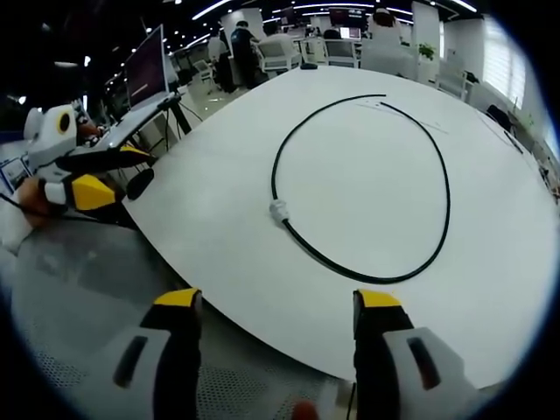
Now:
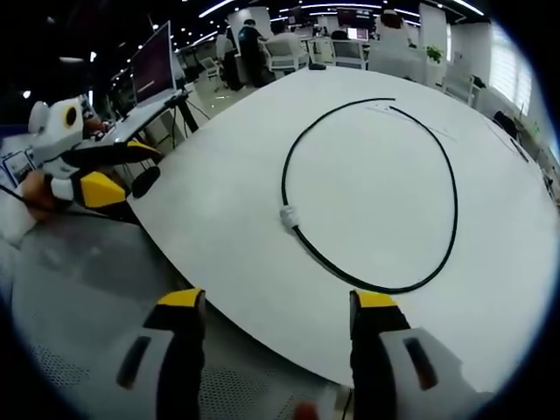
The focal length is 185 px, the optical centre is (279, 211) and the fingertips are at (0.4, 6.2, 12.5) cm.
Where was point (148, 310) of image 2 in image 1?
[144, 310]
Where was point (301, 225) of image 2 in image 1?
[290, 218]
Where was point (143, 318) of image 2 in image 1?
[140, 318]
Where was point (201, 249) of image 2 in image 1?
[196, 249]
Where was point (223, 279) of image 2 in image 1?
[218, 278]
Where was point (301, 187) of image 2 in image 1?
[291, 184]
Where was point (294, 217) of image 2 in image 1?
[283, 211]
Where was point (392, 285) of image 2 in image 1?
[384, 274]
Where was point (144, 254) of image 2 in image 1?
[141, 256]
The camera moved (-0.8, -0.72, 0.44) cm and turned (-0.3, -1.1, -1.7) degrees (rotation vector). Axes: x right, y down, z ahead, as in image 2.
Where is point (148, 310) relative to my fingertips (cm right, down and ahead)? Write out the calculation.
In image 1: (144, 310)
Lens distortion: too large to triangulate
Estimated depth ≈ 15.8 cm
Right of the camera ≈ -15.9 cm
Down from the camera ≈ 12.1 cm
From the fingertips = (right, down, depth) - fingertips = (-15.9, 12.1, 15.8) - (0.4, 6.2, 12.5) = (-16.3, 5.9, 3.3) cm
Would closing now pinch that exact spot? no
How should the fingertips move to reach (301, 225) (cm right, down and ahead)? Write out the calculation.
In image 1: (290, 218)
Lens distortion: small
Corrected for the turn = (290, 218) rotated by (0.3, 1.1, 1.7) degrees = (293, 217)
Disparity in x = 293 - 301 = -8 px, too small to triangulate
Estimated depth ≈ 24.7 cm
Right of the camera = (x - centre x) * depth / focal length = (301 - 279) * 24.7 / 185 = 2.9 cm
Down from the camera = (y - centre y) * depth / focal length = (225 - 211) * 24.7 / 185 = 1.9 cm
From the fingertips = (right, down, depth) - fingertips = (2.9, 1.9, 24.7) - (0.4, 6.2, 12.5) = (2.5, -4.3, 12.2) cm
Would closing now pinch that exact spot? no
